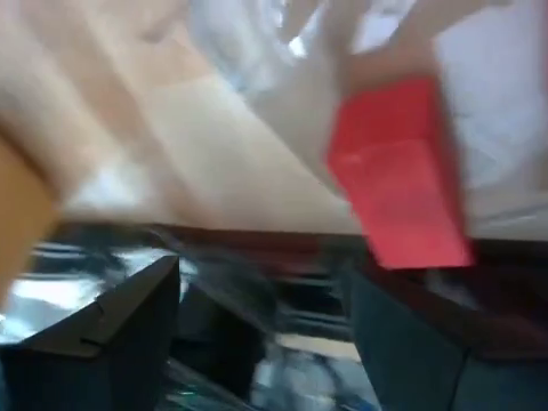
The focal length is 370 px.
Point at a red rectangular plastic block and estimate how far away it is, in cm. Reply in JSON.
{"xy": [397, 171], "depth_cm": 11.2}
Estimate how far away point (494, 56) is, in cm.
10.9
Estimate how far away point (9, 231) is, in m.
0.222
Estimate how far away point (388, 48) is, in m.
0.117
